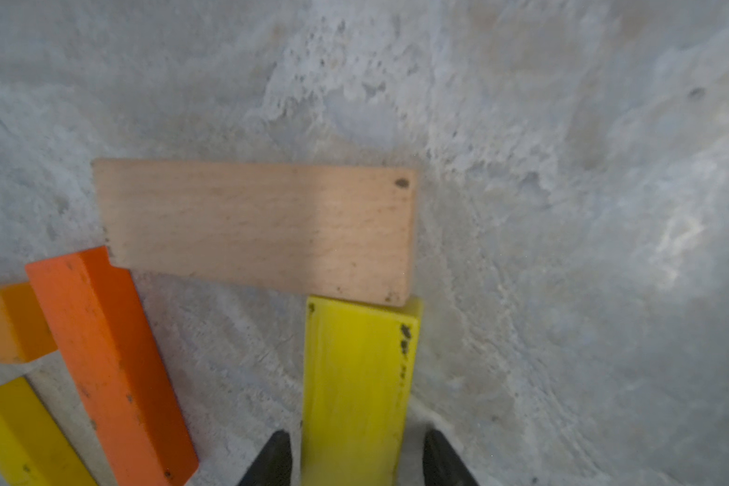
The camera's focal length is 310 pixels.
> What move do the gripper fingers need, in their own frame, to reach the orange-yellow block located at x=86, y=291 (meters)?
0.087 m to the left, 0.036 m up, 0.023 m forward
> How far would my fingertips travel in a straight line to get to the yellow block located at x=8, y=420 (meters)?
about 0.159 m
